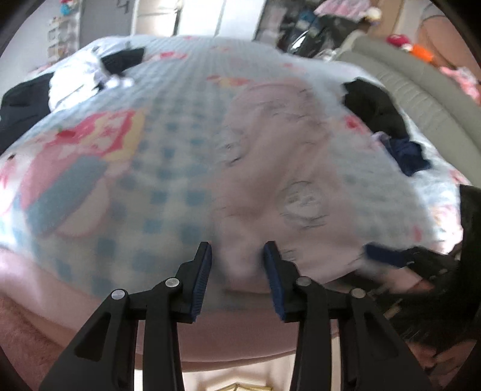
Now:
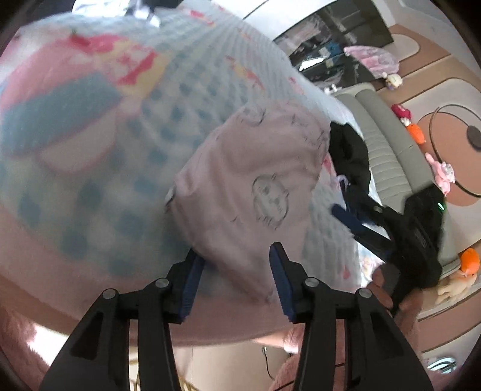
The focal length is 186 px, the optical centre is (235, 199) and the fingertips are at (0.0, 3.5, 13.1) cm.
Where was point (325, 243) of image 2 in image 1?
[381, 211]
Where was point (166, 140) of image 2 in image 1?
[164, 179]
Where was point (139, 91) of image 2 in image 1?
[126, 151]
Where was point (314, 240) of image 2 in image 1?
[366, 212]
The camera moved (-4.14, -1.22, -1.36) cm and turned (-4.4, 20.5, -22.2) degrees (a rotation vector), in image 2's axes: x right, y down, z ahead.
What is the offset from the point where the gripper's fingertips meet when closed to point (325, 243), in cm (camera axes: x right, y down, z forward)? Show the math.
Same point in image 1: (381, 211)
Lens distortion: too large to triangulate
Depth by eye ≈ 25.9 cm
Right of the camera ≈ 13.9 cm
Down from the camera ≈ 6.9 cm
Offset = (right, down, depth) - fingertips = (13.9, 6.9, 25.9) - (0.0, 3.5, 13.1) = (13.9, 3.4, 12.8) cm
Between the fingers? no
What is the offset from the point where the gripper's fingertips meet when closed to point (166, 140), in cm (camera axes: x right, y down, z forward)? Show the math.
Same point in image 1: (164, 179)
Lens distortion: small
Corrected for the turn = (164, 179) rotated by (4.4, -20.5, 22.2) degrees = (92, 111)
Parallax in x = 92 - 166 = -74 px
Pixels from centre = 92 - 235 = -143 px
Depth = (focal length * move right - pixels from centre * move ahead) / parallax = (186 * (-4.14) - (-143) * (-1.36)) / (-74) = (-770.04 - 194.48) / (-74) = -964.52 / (-74) = 13.0 cm
Right of the camera ≈ -5.3 cm
Down from the camera ≈ -4.5 cm
Offset = (right, down, depth) - fingertips = (-5.3, -4.5, 13.0) - (0.0, 3.5, 13.1) = (-5.3, -8.0, -0.1) cm
Between the fingers? no
